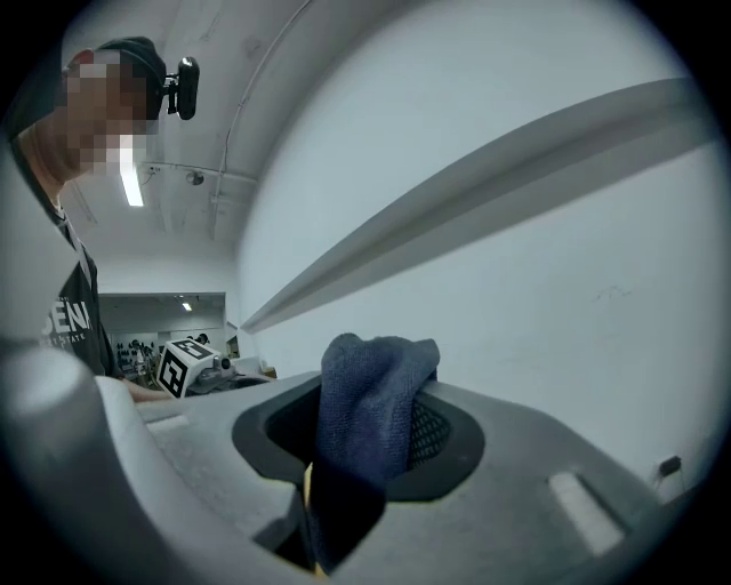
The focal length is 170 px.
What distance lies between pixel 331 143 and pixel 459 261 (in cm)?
77.5

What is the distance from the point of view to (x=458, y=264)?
48.6 cm

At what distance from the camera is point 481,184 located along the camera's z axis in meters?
0.41

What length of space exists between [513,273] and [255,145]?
93.28 inches

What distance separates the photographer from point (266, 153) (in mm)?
1503

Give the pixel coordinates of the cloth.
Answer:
(372, 383)

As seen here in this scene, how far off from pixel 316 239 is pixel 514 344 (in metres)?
0.81

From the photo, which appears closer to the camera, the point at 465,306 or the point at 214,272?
the point at 465,306

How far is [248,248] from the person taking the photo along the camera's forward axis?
1.84 m

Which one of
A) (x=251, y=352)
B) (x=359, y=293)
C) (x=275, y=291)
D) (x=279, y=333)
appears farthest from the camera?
(x=251, y=352)

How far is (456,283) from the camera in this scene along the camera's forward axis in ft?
1.61

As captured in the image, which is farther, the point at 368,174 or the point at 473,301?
the point at 368,174

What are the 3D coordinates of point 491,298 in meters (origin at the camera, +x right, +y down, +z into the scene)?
(0.370, 0.027, 0.420)

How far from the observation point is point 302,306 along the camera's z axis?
118.4 centimetres

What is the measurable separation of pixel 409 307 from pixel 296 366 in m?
1.14

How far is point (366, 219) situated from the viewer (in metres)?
0.53

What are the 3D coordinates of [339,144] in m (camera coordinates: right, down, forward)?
(-0.094, -0.640, 0.629)

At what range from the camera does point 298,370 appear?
127.4cm
